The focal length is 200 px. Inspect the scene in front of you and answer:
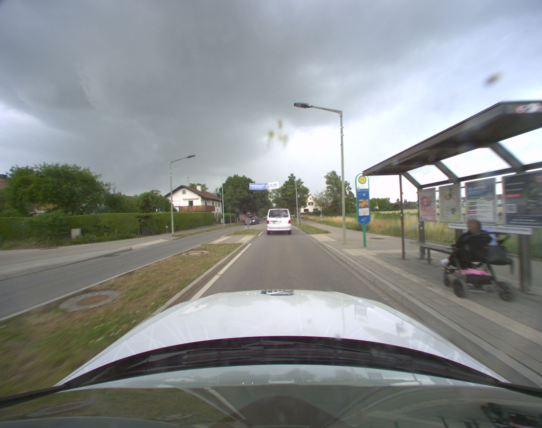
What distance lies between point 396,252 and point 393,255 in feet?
2.17

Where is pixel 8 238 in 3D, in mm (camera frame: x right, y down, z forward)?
(-18958, 1783, 14453)

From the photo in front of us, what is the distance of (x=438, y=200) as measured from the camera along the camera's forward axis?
502 cm

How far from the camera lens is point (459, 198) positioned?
4.58 metres

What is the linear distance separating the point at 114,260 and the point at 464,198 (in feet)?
37.1

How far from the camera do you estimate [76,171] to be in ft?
54.9

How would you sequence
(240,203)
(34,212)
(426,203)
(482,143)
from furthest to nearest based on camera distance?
(240,203) → (34,212) → (426,203) → (482,143)

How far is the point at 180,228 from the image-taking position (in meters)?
22.8

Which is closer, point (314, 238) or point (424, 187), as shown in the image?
point (424, 187)

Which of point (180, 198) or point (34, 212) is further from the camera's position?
point (180, 198)

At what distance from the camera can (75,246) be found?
473 inches

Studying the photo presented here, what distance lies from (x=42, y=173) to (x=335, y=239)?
2280 centimetres

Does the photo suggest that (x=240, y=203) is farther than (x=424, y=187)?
Yes

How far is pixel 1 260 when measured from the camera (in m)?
8.32

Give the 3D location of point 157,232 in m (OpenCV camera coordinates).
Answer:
(-10.66, 1.73, 18.49)

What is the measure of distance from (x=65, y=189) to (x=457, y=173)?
23.5m

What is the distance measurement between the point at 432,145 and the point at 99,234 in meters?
20.0

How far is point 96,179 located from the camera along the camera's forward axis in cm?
1776

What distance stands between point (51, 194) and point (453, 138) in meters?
22.6

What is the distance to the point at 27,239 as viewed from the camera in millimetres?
14551

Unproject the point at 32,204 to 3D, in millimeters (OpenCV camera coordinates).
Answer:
(-18511, -662, 15486)

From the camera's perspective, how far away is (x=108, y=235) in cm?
1541

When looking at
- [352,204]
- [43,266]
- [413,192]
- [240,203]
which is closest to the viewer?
[413,192]
